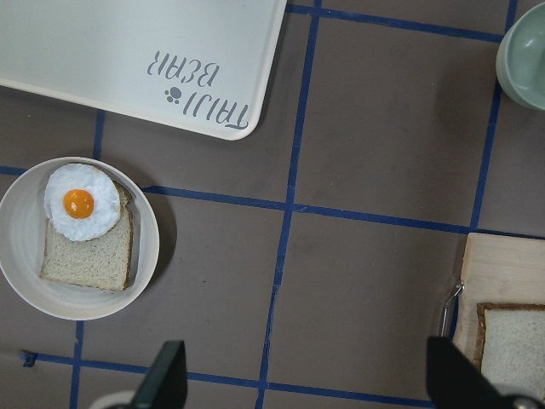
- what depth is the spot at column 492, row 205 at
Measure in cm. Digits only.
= 50.5
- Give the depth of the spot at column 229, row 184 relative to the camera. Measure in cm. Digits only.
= 49.7
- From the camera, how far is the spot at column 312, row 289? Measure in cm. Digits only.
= 51.2
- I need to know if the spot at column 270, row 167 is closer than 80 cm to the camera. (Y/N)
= Y
